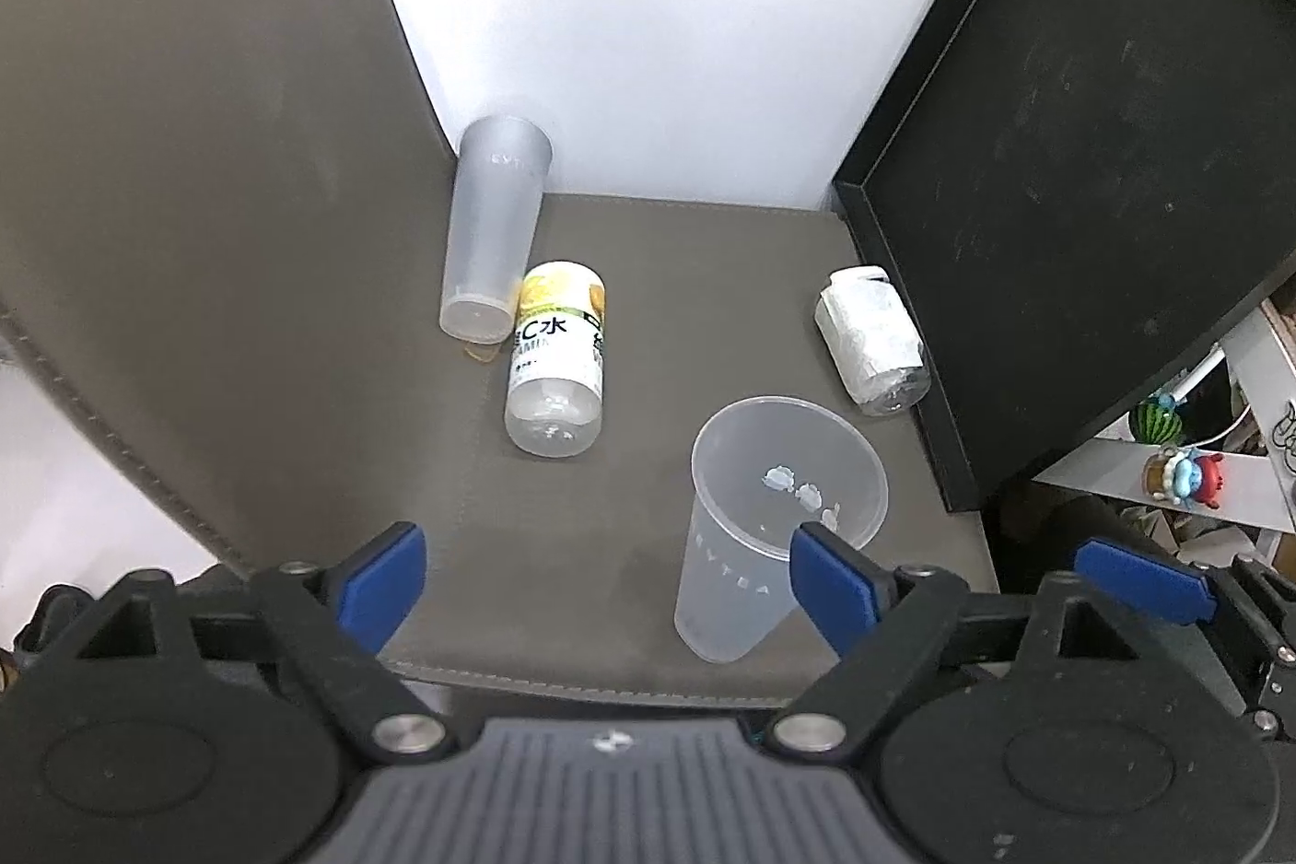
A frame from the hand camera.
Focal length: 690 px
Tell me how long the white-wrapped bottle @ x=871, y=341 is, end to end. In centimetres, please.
around 11.9 cm
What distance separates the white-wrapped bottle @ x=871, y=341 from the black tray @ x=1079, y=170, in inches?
around 8.0 in
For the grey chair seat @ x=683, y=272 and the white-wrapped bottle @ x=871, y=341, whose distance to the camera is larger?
the grey chair seat
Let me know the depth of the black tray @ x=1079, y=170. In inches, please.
around 14.9 in
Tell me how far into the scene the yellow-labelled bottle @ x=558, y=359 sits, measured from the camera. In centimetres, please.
around 43.9 cm
